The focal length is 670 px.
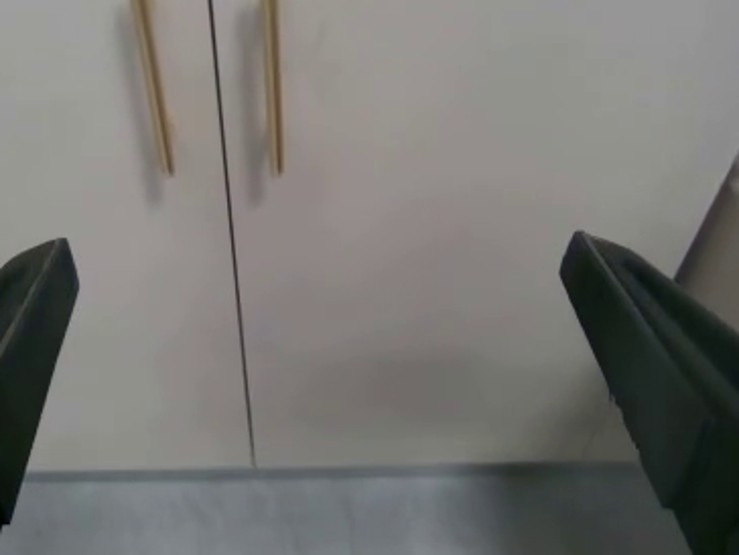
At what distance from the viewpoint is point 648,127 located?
51.6cm

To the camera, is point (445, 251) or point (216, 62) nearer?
point (216, 62)

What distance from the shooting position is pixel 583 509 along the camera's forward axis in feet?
2.909

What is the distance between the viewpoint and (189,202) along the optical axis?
503 mm

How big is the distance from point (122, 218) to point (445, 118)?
257 millimetres

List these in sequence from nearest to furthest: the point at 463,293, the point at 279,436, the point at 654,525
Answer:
the point at 463,293 < the point at 279,436 < the point at 654,525

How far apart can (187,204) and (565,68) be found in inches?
11.32

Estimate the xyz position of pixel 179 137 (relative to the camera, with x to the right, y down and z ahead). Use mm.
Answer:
(-137, -101, 462)

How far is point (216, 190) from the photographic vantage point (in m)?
0.499

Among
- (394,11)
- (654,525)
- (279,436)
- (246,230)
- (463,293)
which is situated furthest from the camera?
(654,525)

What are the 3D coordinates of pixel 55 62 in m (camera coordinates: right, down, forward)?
(-0.207, -0.142, 0.411)

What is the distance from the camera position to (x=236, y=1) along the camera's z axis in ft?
1.324

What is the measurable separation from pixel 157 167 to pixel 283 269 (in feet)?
0.465

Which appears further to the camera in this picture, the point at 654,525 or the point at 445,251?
the point at 654,525

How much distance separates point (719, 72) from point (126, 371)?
548 millimetres

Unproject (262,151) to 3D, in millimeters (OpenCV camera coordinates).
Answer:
(-80, -93, 481)

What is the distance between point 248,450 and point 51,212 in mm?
368

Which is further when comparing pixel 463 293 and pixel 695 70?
pixel 463 293

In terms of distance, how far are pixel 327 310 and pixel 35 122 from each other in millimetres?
291

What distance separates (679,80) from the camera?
493 mm

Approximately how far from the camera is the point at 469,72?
18.22 inches

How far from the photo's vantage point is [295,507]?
0.842 m

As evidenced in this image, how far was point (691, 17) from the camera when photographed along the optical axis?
0.460 meters
